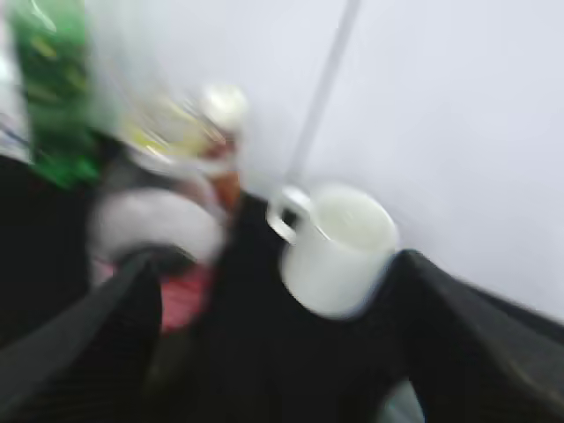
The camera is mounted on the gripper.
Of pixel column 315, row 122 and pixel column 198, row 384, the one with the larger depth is pixel column 315, row 122.
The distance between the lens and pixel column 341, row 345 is 36.0 centimeters.
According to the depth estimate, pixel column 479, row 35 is 36.2 centimeters from the camera.
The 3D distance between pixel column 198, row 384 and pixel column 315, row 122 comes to 27.3 centimeters.
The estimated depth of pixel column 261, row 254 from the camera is 40.8 centimeters.
